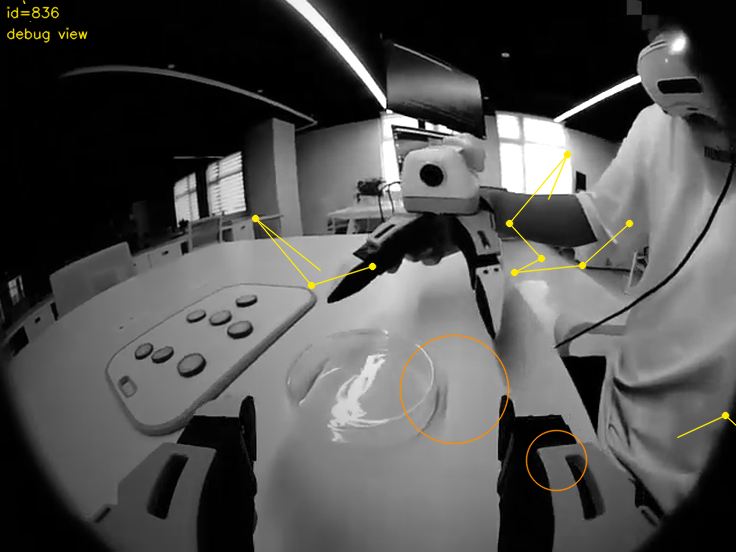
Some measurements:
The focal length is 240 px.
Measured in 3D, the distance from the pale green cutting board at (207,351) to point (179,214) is 245 inches.
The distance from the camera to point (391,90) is 24 inches.
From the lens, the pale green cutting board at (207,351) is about 8 inches away.
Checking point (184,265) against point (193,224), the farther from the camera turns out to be point (193,224).
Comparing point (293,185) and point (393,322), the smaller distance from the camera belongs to point (393,322).
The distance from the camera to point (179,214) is 166 inches.
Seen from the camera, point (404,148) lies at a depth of 33 inches.
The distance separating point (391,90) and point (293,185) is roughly 160 inches.
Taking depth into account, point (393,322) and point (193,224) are 98 inches apart.
